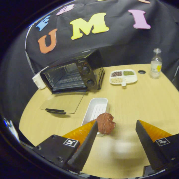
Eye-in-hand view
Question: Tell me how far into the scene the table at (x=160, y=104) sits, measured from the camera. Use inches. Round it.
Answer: approximately 8 in

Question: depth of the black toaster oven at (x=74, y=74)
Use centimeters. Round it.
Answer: approximately 58 cm

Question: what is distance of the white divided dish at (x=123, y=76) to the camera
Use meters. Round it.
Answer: approximately 0.42 m

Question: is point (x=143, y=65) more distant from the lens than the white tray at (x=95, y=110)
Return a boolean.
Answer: true

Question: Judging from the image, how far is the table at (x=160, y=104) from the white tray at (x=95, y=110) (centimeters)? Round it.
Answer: approximately 26 cm

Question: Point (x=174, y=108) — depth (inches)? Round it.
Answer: approximately 6 in

